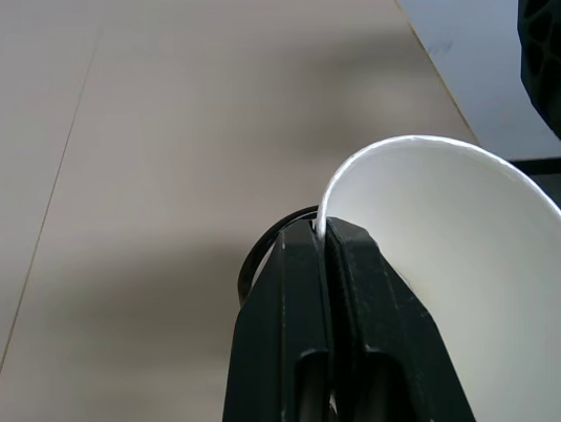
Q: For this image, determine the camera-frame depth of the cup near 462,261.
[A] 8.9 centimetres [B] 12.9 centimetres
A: [B] 12.9 centimetres
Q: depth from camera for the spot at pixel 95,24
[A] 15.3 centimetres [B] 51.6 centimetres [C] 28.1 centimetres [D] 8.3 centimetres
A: [B] 51.6 centimetres
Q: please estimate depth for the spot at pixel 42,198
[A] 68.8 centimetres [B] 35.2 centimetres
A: [B] 35.2 centimetres
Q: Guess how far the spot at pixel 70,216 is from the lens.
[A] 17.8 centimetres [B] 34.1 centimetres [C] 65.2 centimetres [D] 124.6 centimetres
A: [B] 34.1 centimetres
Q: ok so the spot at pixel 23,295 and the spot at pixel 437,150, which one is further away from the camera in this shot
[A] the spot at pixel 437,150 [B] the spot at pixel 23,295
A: [B] the spot at pixel 23,295
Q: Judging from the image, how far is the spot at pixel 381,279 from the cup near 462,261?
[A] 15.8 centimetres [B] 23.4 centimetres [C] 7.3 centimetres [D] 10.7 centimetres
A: [C] 7.3 centimetres
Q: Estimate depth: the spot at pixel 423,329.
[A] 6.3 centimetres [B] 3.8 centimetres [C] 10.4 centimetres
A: [A] 6.3 centimetres
